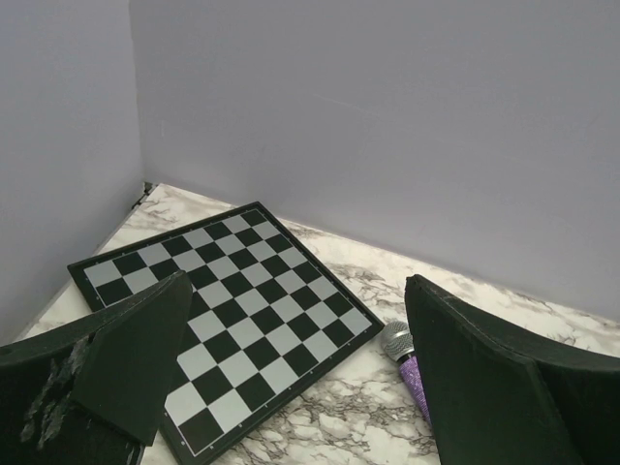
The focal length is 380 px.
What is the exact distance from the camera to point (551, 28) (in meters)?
0.459

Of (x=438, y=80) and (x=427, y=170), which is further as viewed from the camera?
(x=427, y=170)

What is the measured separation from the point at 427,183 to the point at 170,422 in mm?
493

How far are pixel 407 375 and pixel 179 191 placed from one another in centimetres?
49.5

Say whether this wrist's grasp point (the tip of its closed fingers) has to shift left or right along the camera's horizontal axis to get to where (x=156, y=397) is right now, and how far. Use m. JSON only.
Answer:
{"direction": "left", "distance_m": 0.042}

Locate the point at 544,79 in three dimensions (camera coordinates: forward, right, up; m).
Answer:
(0.495, 0.307, 0.208)

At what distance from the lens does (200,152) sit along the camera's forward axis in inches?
25.93

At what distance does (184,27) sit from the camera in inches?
21.04

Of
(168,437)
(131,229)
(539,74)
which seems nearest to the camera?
(168,437)

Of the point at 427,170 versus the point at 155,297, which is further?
the point at 427,170

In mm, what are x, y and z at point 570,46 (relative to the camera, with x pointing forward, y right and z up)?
(467, 320, 238)

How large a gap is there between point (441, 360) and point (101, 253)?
1.854 feet

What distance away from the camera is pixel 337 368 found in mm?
510

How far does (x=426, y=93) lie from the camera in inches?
20.97

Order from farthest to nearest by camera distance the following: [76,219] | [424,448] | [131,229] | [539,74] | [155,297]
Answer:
[131,229] > [76,219] > [539,74] > [424,448] > [155,297]

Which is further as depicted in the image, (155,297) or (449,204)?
(449,204)

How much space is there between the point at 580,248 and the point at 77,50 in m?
0.803

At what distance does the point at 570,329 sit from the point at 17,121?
2.849ft

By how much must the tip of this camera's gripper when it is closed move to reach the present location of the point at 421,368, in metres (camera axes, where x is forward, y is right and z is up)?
(-0.021, 0.043, -0.026)

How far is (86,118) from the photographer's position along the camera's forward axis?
0.501 meters

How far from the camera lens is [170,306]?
0.130 m

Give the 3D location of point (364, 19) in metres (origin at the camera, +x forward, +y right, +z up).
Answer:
(0.490, 0.068, 0.283)

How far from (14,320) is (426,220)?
24.27 inches

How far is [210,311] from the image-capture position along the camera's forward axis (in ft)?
1.652

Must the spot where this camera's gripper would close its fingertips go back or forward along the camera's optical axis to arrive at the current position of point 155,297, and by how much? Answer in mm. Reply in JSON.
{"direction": "back", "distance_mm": 32}

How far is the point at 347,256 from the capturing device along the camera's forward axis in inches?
26.60

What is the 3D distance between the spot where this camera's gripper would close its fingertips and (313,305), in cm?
41.0
